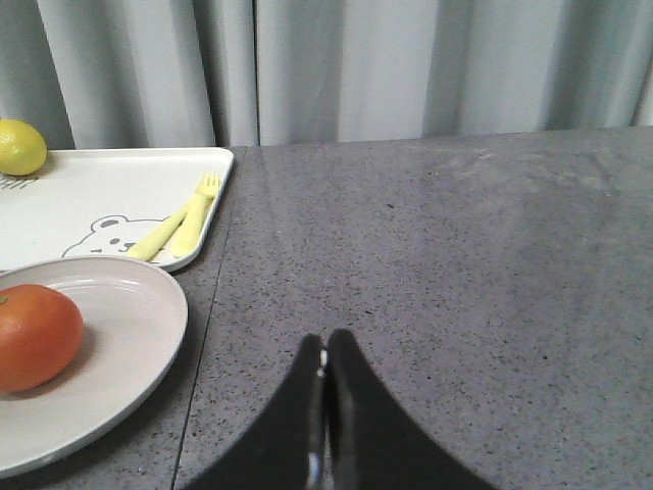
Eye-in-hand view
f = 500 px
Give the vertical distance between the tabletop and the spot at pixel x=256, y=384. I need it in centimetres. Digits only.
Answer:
0.0
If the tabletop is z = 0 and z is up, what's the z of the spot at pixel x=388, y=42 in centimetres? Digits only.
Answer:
12.6
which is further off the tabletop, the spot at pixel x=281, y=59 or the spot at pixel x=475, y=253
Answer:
spot at pixel x=281, y=59
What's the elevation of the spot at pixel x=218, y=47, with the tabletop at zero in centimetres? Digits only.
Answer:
12.7
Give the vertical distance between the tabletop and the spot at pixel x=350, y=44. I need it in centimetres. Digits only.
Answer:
12.3
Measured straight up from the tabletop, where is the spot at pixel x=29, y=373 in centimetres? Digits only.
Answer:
2.7
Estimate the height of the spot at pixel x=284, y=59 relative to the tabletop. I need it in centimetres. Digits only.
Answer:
11.1
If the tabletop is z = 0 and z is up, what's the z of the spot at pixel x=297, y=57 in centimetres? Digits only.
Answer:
11.2
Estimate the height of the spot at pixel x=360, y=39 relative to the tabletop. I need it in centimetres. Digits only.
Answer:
12.9
